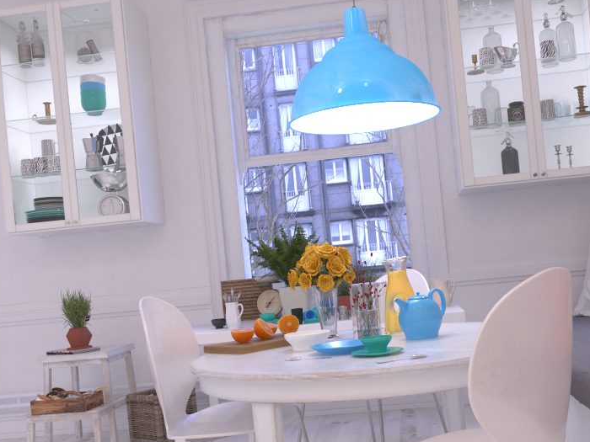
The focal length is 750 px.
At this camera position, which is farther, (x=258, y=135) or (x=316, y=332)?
(x=258, y=135)

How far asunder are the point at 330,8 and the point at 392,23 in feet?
1.27

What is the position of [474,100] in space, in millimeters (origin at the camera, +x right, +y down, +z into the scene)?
(976, -653, 4040)

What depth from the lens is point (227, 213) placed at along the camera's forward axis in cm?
466

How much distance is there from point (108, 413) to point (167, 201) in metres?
1.34

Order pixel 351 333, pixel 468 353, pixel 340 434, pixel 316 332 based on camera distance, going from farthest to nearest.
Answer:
pixel 340 434 → pixel 351 333 → pixel 316 332 → pixel 468 353

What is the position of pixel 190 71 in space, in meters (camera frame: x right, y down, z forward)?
(-0.63, -0.92, 4.69)

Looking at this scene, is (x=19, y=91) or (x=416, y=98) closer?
(x=416, y=98)

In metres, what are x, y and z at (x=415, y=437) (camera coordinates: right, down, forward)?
(0.59, 1.07, 3.62)

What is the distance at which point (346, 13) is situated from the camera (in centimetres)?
277

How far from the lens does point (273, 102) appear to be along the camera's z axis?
15.6 ft

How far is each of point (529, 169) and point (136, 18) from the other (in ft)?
8.09

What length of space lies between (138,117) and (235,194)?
2.39ft

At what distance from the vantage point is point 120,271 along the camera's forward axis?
4.71 metres

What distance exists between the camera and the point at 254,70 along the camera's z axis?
15.7ft

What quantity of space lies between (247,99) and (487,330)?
3.65 m

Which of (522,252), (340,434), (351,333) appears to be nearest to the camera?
(351,333)

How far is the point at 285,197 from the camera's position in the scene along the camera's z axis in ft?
26.2

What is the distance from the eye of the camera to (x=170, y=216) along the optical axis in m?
4.68

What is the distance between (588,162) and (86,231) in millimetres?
2955

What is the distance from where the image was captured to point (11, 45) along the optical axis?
176 inches

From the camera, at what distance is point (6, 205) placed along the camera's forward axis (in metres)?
4.42
